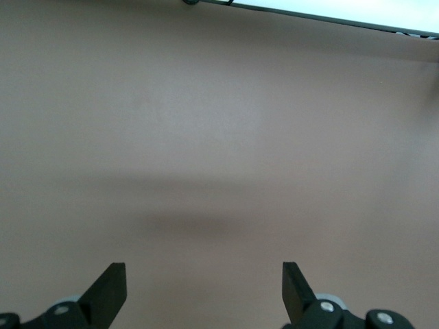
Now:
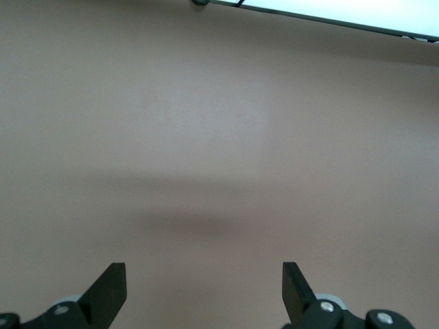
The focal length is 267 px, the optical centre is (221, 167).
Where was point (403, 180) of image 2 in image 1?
[398, 177]
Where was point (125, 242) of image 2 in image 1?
[120, 243]
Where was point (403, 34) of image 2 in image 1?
[397, 30]
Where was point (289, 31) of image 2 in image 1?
[281, 28]
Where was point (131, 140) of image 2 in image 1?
[123, 141]
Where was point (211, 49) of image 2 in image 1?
[202, 47]
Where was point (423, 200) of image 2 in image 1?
[419, 197]
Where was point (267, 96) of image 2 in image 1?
[259, 95]
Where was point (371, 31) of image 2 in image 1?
[363, 27]
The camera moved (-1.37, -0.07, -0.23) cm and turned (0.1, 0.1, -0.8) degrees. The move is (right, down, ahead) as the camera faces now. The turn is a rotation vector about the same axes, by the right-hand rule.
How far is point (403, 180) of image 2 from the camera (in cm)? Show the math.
Same point in image 1: (398, 177)
Lens distortion: small
Corrected for the turn = (398, 177) rotated by (-0.1, -0.1, 0.8) degrees = (397, 180)
Disparity in x = 397 - 403 = -6 px, too small to triangulate
Depth: about 57.5 cm
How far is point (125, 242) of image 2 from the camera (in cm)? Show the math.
Same point in image 1: (120, 243)
Lens distortion: small
Corrected for the turn = (120, 243) rotated by (-0.1, -0.1, 0.8) degrees = (118, 242)
Disparity in x = 118 - 125 = -7 px, too small to triangulate
Depth: about 52.5 cm
